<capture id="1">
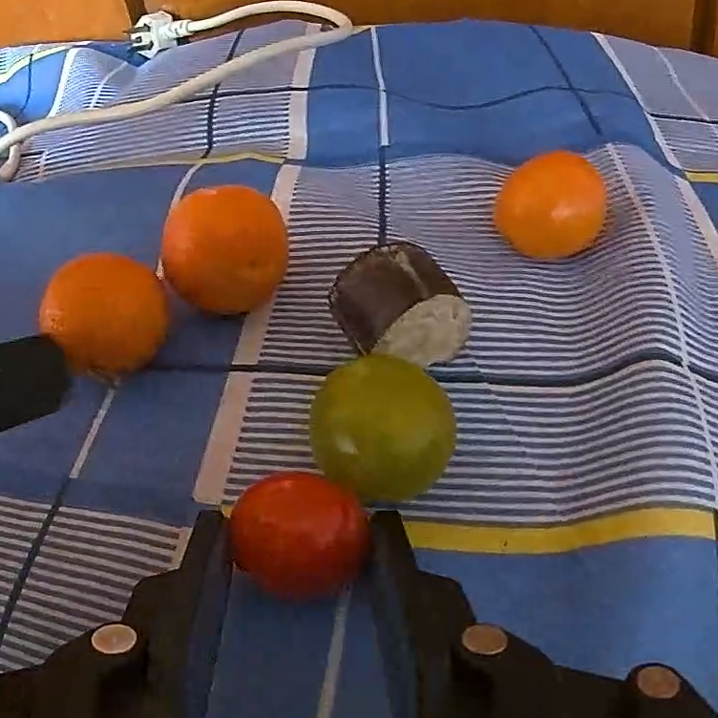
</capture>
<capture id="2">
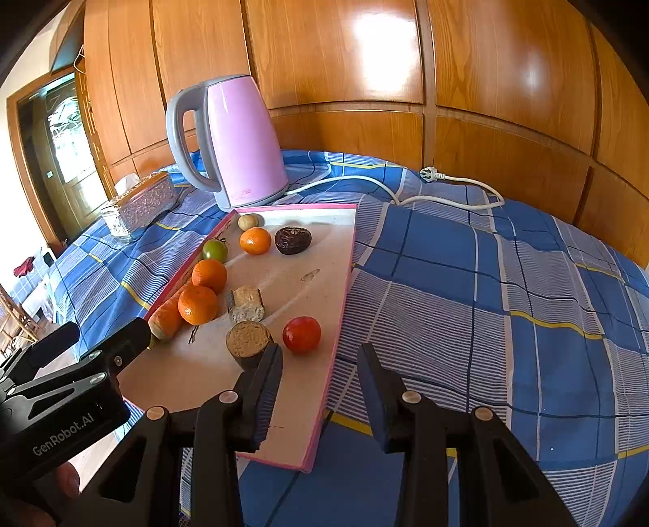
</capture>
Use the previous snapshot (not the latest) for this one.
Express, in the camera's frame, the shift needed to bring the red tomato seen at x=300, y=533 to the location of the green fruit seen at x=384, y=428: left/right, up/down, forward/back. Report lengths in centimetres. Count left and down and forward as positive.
-1.7, -1.9, 1.2

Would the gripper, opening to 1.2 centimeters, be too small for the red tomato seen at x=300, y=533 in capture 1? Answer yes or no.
Yes

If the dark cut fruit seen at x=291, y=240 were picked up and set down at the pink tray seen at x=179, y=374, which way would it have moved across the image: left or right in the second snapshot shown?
left

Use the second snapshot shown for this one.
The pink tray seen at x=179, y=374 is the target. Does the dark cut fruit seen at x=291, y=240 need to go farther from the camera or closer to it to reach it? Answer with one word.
closer

